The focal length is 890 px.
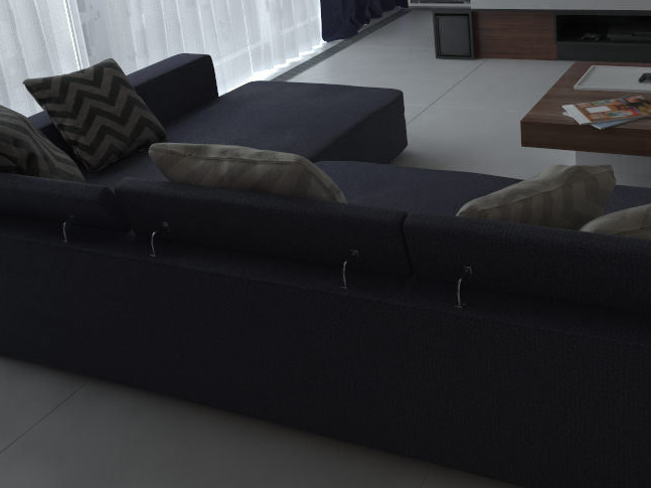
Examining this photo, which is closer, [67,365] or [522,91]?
[67,365]

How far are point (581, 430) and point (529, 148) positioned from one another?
2160mm

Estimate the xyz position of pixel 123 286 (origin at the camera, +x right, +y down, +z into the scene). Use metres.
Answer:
(-0.52, 0.10, 2.37)

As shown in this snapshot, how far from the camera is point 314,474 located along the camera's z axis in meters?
2.18

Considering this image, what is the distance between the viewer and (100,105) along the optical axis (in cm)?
325

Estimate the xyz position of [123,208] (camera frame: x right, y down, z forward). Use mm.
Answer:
(-525, -95, 2362)

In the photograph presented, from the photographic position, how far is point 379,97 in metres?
3.77

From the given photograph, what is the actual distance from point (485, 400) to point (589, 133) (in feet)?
4.76

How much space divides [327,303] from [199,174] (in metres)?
0.48

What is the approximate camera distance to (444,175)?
9.52 feet

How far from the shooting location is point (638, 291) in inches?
68.6

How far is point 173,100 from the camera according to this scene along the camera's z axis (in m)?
3.79

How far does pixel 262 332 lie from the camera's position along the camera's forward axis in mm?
2190

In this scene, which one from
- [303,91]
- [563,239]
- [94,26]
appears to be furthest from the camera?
[94,26]

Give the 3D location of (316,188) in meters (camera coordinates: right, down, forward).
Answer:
(-0.02, -0.13, 2.15)

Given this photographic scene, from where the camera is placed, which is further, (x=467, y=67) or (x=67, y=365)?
(x=467, y=67)

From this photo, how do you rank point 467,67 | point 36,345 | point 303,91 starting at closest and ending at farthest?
point 36,345, point 303,91, point 467,67

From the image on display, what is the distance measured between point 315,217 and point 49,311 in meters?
0.94

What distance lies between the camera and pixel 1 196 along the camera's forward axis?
8.22 ft

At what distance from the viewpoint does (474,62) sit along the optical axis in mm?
5141

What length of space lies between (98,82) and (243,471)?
1.70m

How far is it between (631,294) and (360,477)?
0.78 metres

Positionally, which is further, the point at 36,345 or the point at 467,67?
the point at 467,67
